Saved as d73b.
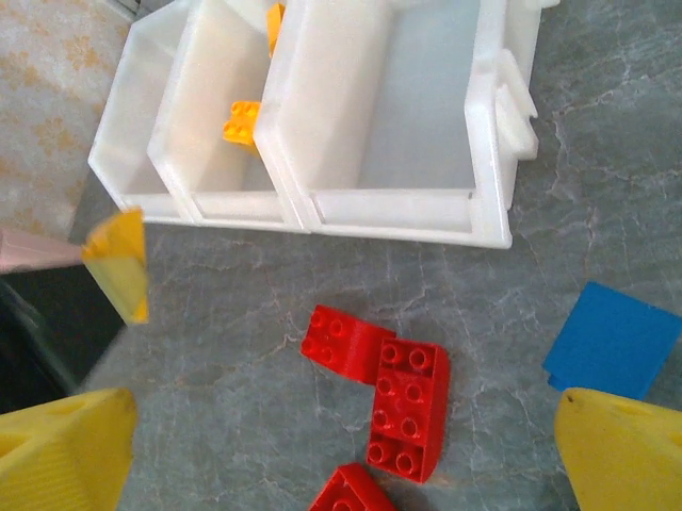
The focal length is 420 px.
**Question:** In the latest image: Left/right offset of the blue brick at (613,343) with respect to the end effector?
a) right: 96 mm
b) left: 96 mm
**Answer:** a) right: 96 mm

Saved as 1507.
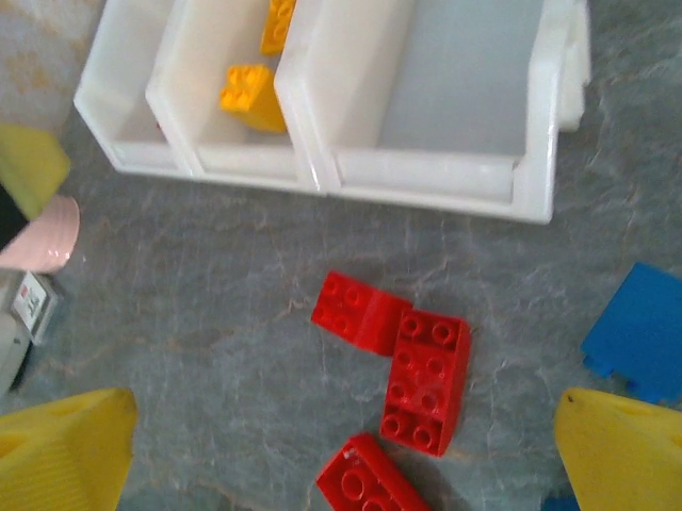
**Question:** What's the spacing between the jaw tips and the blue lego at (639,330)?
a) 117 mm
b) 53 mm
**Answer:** a) 117 mm

